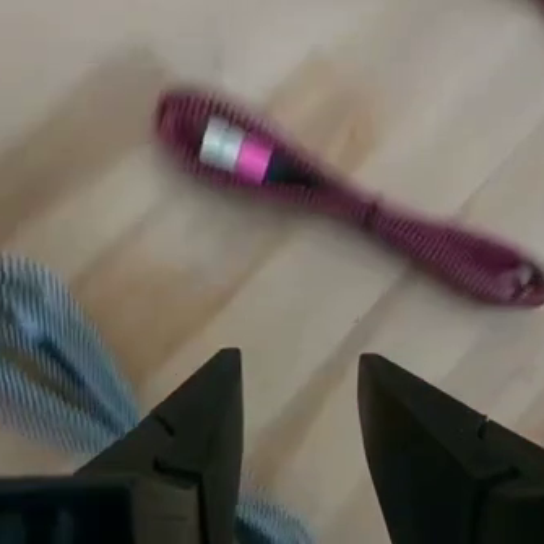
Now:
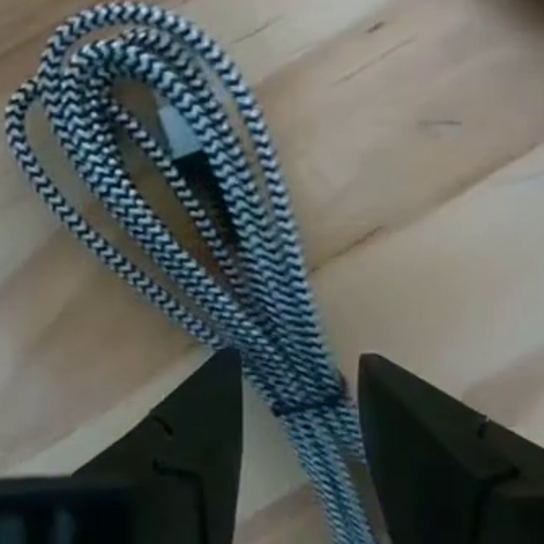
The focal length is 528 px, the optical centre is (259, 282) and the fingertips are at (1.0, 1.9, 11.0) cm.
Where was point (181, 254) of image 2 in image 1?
[46, 399]
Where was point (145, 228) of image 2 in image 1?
[19, 390]
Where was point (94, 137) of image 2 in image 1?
out of view
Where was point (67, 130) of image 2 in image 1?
out of view
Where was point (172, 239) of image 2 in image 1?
[38, 391]
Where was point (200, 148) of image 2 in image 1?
[44, 334]
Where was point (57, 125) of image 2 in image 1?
out of view
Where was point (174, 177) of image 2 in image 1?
[31, 352]
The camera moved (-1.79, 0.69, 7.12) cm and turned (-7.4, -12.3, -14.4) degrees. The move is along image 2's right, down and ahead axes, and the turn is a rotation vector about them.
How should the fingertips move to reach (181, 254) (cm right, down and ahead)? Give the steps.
In image 1: (46, 399)
Lens distortion: small
Corrected for the turn = (46, 399) rotated by (7.4, 12.3, 14.4) degrees = (158, 286)
Disparity in y = 286 - 254 = 32 px
Pixels from centre = 286 - 282 = 4 px
Depth = (focal length · move down - pixels from centre · move ahead) / disparity = (528 · 0.69 - 4 · 7.12) / 32 = (364.32 - 28.48) / 32 = 335.84 / 32 = 10.5 cm
Right of the camera = (x - centre x) · depth / focal length = (181 - 259) · 10.5 / 528 = -1.6 cm
Down from the camera = (y - centre y) · depth / focal length = (254 - 282) · 10.5 / 528 = -0.6 cm
Offset = (right, down, depth) - fingertips = (-1.6, -0.6, 10.5) - (1.0, 1.9, 11.0) = (-2.6, -2.5, -0.5) cm
Would closing now pinch that exact spot? no
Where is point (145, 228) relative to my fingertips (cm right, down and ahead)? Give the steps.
In image 1: (19, 390)
Lens distortion: small
Corrected for the turn = (19, 390) rotated by (7.4, 12.3, 14.4) degrees = (137, 272)
Disparity in y = 272 - 228 = 44 px
Pixels from centre = 272 - 282 = -10 px
Depth = (focal length · move down - pixels from centre · move ahead) / disparity = (528 · 0.69 - (-10) · 7.12) / 44 = (364.32 - (-71.2)) / 44 = 435.52 / 44 = 9.9 cm
Right of the camera = (x - centre x) · depth / focal length = (145 - 259) · 9.9 / 528 = -2.1 cm
Down from the camera = (y - centre y) · depth / focal length = (228 - 282) · 9.9 / 528 = -1.0 cm
Offset = (right, down, depth) - fingertips = (-2.1, -1.0, 9.9) - (1.0, 1.9, 11.0) = (-3.1, -2.9, -1.1) cm
Would closing now pinch that exact spot? no
